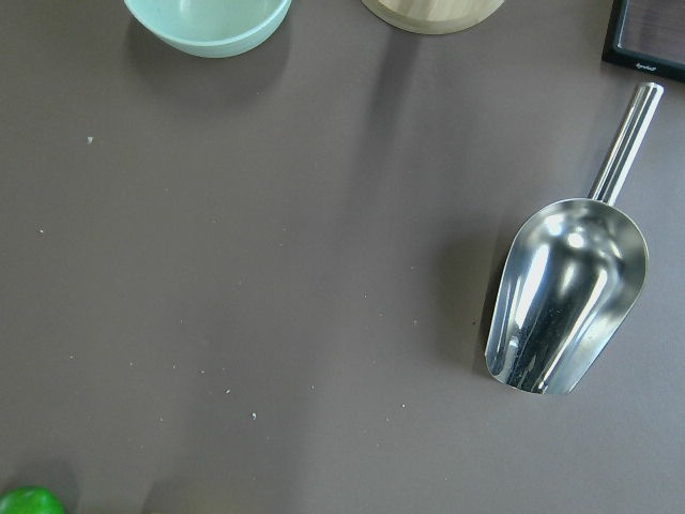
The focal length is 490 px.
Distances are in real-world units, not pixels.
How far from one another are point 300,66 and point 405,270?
0.619 feet

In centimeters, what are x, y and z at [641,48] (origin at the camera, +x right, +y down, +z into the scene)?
(24.1, -16.8, 40.0)

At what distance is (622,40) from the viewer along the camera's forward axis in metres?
0.400

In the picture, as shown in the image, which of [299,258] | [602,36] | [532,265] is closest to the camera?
[532,265]

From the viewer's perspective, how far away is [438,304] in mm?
386

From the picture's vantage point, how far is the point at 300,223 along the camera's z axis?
1.290 ft

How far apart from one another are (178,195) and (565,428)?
0.351 metres

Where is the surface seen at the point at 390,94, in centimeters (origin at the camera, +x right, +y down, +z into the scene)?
(3.8, -13.2, 40.7)

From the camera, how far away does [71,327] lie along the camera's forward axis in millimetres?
381

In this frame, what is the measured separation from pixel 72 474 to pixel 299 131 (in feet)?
1.031

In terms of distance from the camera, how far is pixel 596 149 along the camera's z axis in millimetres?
404

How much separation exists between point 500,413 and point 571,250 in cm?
13.5

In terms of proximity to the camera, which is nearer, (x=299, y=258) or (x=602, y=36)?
(x=299, y=258)

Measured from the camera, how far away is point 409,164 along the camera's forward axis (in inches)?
15.75

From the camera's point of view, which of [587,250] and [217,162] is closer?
[587,250]

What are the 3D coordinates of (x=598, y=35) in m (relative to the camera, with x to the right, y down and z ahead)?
(0.215, -0.185, 0.416)

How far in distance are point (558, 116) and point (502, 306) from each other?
6.67 inches

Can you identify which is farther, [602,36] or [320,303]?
[602,36]

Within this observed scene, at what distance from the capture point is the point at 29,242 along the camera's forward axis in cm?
38.9

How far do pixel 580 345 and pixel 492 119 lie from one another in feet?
0.621

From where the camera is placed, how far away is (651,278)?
0.390m

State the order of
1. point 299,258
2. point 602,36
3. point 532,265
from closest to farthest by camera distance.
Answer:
1. point 532,265
2. point 299,258
3. point 602,36

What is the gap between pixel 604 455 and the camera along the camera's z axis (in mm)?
373
